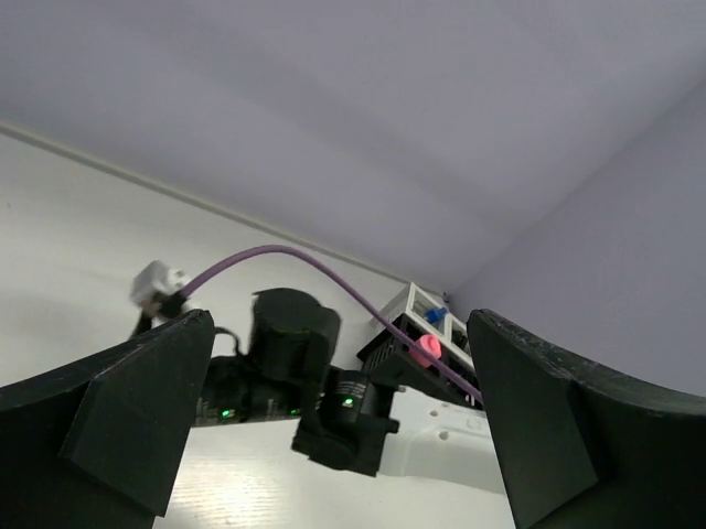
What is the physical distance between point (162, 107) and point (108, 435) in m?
0.697

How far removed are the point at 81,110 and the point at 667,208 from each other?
1.062 metres

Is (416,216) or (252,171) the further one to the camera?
(416,216)

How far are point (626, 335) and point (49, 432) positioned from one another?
0.974 meters

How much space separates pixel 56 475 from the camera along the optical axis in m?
0.075

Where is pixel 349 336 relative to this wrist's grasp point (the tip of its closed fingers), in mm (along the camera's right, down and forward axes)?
(-7, 105, 645)

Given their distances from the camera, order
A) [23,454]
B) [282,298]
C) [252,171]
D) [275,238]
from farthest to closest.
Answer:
1. [275,238]
2. [252,171]
3. [282,298]
4. [23,454]

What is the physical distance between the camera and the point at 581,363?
0.094 metres

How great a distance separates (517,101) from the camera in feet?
2.656

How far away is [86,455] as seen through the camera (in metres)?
0.082

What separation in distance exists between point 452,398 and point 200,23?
648mm

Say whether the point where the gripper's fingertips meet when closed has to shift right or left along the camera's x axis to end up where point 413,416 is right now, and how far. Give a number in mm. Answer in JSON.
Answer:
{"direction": "right", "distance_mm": 54}

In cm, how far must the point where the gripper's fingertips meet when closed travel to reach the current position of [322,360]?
20.1

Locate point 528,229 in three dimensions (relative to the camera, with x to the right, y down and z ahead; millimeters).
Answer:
(437, -104, 1088)

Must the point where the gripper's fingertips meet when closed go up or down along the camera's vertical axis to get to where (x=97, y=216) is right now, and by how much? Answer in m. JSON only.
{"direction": "up", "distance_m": 0.093}

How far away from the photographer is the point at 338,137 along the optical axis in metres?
0.780

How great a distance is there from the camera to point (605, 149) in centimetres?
94.8

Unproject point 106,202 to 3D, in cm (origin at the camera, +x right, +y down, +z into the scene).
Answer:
(-37.2, -10.2, 63.7)

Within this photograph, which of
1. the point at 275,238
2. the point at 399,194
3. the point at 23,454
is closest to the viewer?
the point at 23,454

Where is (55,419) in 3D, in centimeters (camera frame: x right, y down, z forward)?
(-5.2, 2.6, 7.4)

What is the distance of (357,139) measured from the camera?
31.24 inches

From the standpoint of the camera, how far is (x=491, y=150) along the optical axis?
0.881m

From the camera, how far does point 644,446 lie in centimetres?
5.9

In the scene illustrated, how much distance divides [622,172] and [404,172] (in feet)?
1.618

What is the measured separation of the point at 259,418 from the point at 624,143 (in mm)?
985

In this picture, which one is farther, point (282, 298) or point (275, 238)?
point (275, 238)

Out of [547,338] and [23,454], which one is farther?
[547,338]
